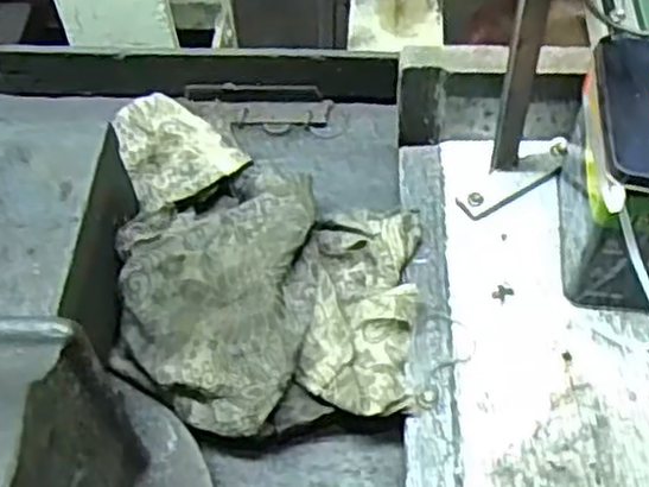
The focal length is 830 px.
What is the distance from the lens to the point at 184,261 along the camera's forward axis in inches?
21.05

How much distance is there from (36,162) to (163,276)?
0.102 m

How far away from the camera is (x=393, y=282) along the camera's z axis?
0.576 metres

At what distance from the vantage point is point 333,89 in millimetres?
716

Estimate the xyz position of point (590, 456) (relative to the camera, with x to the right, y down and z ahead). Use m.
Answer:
(0.163, 0.131, 0.505)

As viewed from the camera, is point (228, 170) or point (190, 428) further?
point (228, 170)

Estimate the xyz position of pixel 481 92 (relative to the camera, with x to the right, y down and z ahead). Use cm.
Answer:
(11.7, -11.3, 61.9)

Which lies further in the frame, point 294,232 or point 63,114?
point 63,114

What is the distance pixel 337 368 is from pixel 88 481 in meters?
0.175

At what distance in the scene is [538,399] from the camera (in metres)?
0.529

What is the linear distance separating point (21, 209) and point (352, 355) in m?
0.222

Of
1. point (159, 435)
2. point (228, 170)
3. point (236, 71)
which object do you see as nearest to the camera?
point (159, 435)

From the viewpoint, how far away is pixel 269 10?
8.300 ft

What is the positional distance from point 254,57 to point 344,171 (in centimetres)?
12.2

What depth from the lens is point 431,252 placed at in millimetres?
604

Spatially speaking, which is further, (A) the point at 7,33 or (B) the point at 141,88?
(A) the point at 7,33

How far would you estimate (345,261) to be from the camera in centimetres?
61.0

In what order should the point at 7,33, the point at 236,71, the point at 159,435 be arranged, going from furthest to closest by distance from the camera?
the point at 7,33
the point at 236,71
the point at 159,435

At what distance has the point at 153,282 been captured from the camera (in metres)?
0.527

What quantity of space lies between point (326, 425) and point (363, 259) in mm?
121

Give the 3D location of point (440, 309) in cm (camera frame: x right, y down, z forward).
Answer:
(8.1, 4.6, 57.9)

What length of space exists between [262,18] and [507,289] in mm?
2084

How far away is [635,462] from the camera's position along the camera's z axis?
0.502 meters
